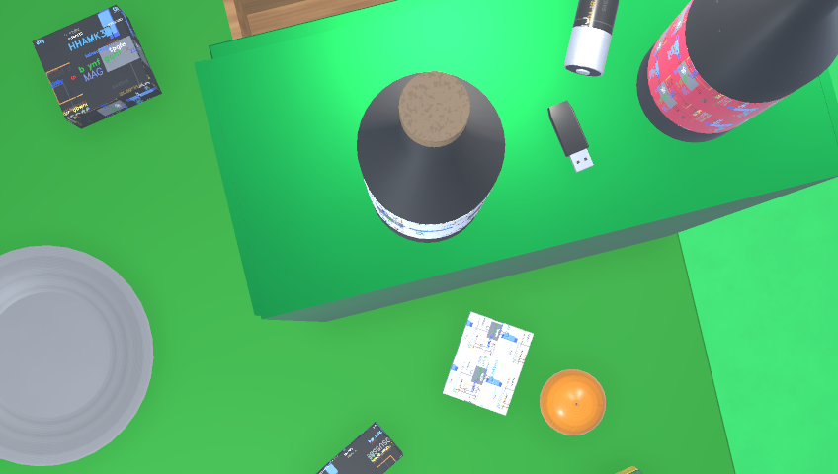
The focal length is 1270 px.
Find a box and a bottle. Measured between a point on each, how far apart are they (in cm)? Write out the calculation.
Box: pixel (487, 362), depth ≈ 140.2 cm
Bottle: pixel (430, 154), depth ≈ 57.2 cm
Difference in the image plane ≈ 19.0 cm
Depth difference = 140.2 − 57.2 = 83.0 cm
Straight-line distance = √(difference in the image plane² + depth difference²) = √(19.0² + 83.0²) = 85.1 cm
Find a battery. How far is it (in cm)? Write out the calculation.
Position in the image: (591, 37)
Edge pixels: (572, 31), (610, 39)
Size in the image = √((610 − 572)² + (39 − 31)²) = 39 px
Physical size ≈ 2.5 cm
Depth = focal length × physical size ÷ size in the image = 1270 × 2.5 ÷ 39 = 81.4 cm
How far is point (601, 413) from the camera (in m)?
1.37
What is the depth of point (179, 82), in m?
1.45
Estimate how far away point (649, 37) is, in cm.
84.1
